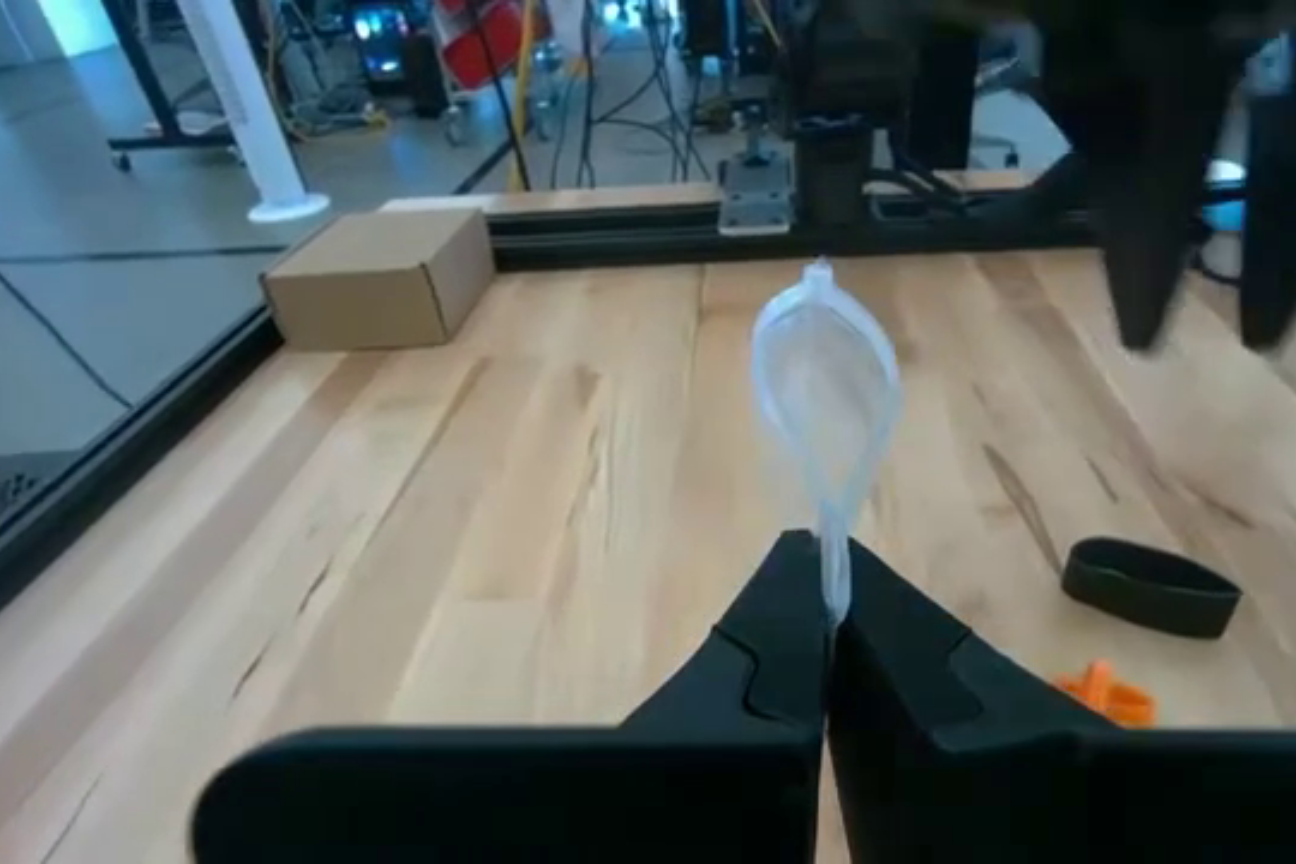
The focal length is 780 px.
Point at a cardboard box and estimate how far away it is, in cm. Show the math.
Pixel: (375, 286)
Edges: (262, 285), (492, 275)
Apparent size = √((492 - 262)² + (285 - 275)²) = 230 px
True size ≈ 13.9 cm
Depth = focal length × true size / apparent size = 780 × 13.9 / 230 = 47.1 cm
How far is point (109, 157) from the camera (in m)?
3.733
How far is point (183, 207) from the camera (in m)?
3.109
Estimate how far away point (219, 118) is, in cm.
336.9
